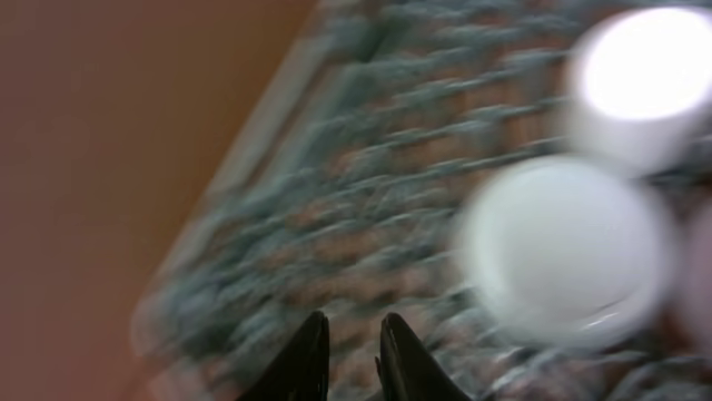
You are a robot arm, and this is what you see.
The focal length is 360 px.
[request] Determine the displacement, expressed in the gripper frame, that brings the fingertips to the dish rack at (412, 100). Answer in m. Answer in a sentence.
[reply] It needs 0.054 meters right, 0.014 meters up and 0.275 meters forward.
